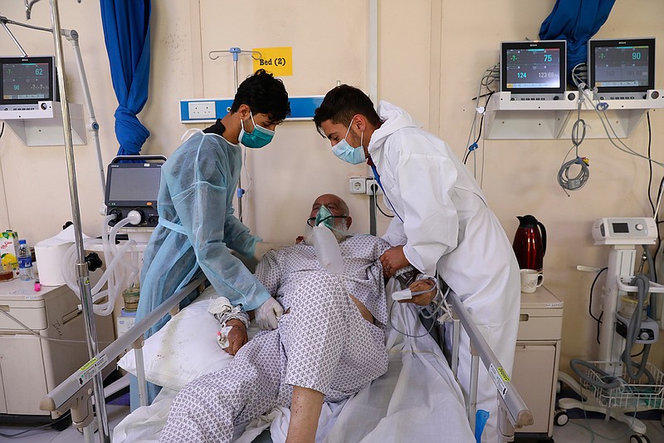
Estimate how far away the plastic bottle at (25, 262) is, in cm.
222.9
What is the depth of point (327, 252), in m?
1.833
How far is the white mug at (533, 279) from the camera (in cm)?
196.9
